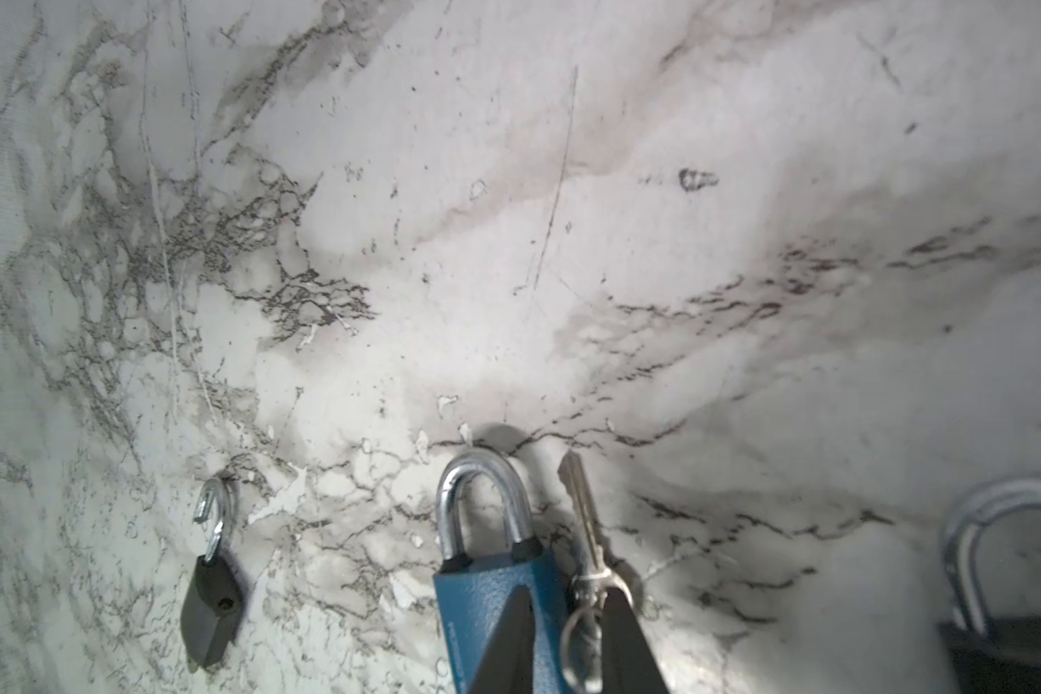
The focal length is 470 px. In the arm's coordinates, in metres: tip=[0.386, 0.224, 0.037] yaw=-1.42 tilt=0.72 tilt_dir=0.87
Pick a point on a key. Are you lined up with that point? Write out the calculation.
Key: at (582, 512)
Spot straight below the gripper: (613, 571)
Offset right in the image ≈ -0.007 m
Offset up in the image ≈ 0.012 m
Image right, in the arm's axes = (cos(yaw), sin(yaw)) = (cos(-1.42), sin(-1.42)) = (0.150, -0.989)
Image up, in the arm's axes = (-sin(yaw), cos(yaw)) = (0.989, 0.150)
Move = offset right × image right + offset up × image up = -0.007 × (0.150, -0.989) + 0.012 × (0.989, 0.150) = (0.011, 0.009) m
Goal = tip + move = (0.386, 0.224) + (0.011, 0.009) = (0.397, 0.233) m
Length of the move = √(0.011² + 0.009²) = 0.014 m
Lined up (within 0.02 m)? 0.014 < 0.02, so yes
